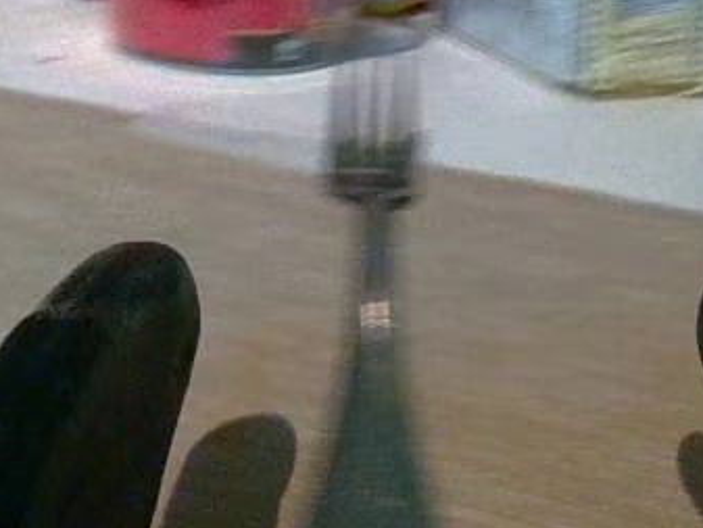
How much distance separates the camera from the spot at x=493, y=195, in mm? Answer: It's roughly 232 millimetres from the lens.
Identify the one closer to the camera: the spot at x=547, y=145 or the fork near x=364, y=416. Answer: The fork near x=364, y=416 is in front.
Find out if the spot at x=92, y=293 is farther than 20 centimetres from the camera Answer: no
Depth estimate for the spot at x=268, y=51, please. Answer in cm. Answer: 32.4 centimetres or so.
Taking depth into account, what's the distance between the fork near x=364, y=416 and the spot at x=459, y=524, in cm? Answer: About 2.7 centimetres, straight-line.
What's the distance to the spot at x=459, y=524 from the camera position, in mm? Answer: The depth is 124 millimetres.
